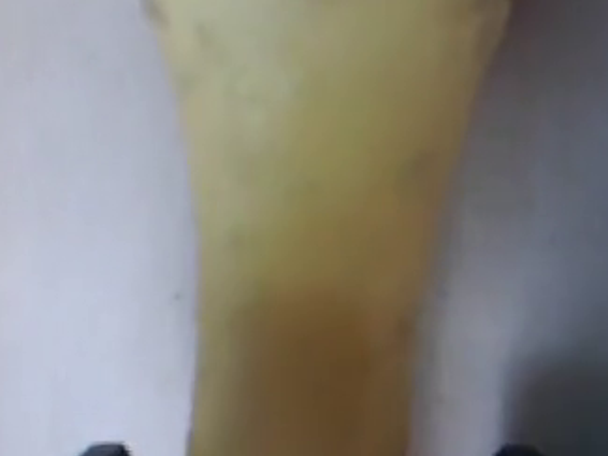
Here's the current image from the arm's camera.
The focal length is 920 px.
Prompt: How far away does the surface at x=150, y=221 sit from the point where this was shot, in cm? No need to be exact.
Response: 15 cm.

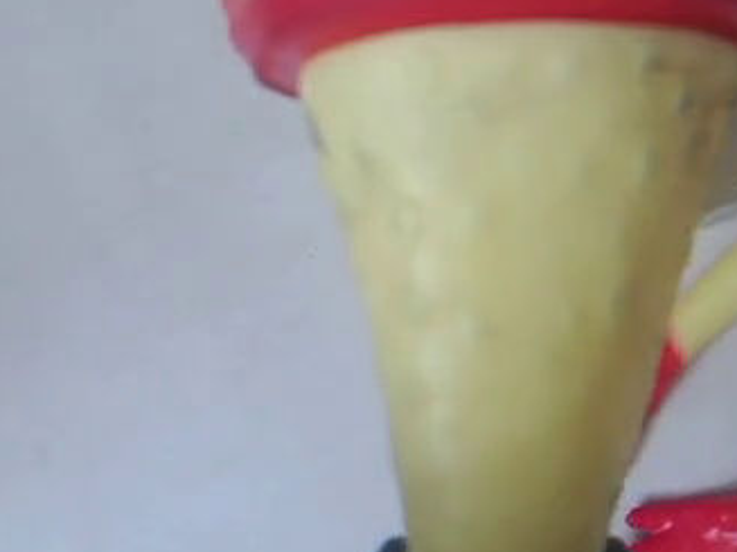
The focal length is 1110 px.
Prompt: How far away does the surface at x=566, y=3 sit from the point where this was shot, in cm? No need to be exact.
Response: 8 cm.

